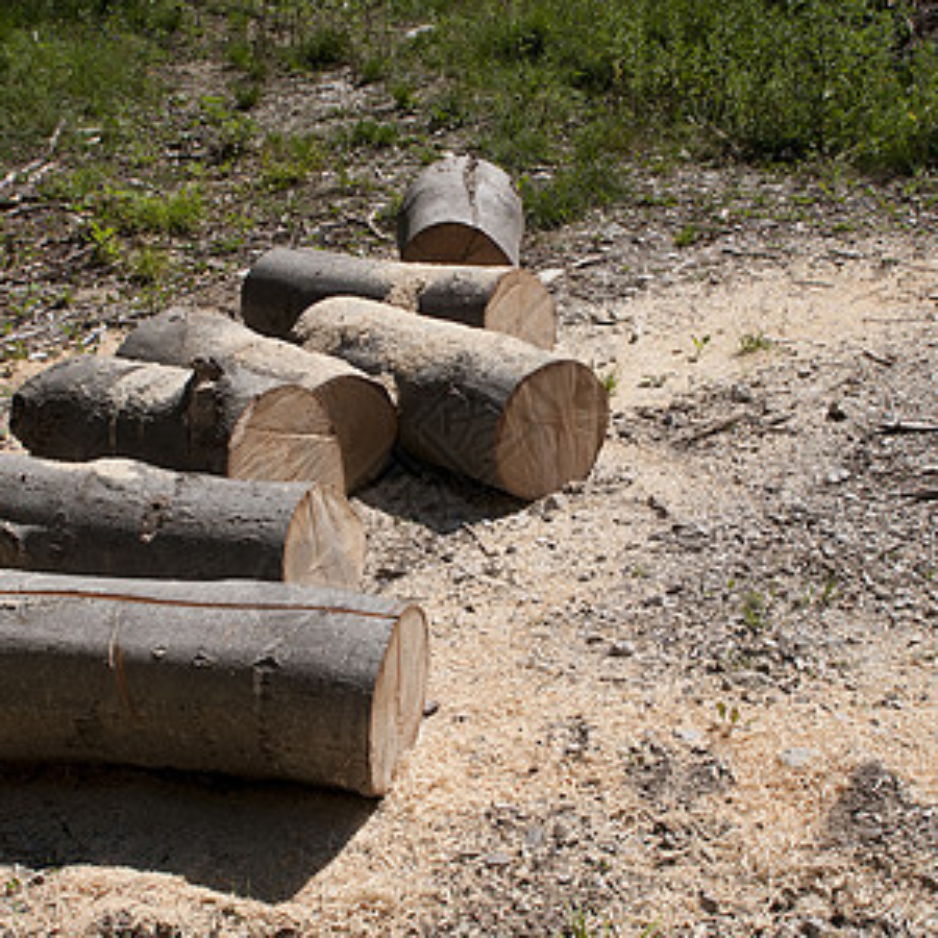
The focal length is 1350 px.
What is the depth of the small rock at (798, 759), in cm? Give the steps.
Edges: (777, 759), (819, 756)
Real span ≈ 10.9 cm
Span in the image = √((819 - 777)² + (759 - 756)²) = 42 px
Depth = focal length × real span / span in the image = 1350 × 10.9 / 42 = 350.4 cm
